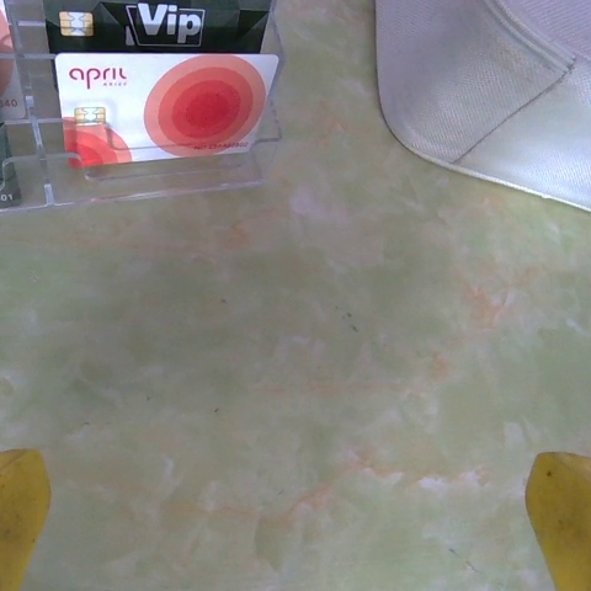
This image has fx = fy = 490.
[request] Is the pixel column number of the credit cards at (168, 105) lower than that of the image's centre column? Return JSON.
[reply] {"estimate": "yes"}
[request] Camera's-eye view: which sideways move, left or right, would carry the gripper clear of the credit cards at (168, 105)? Return JSON.
[reply] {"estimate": "right"}
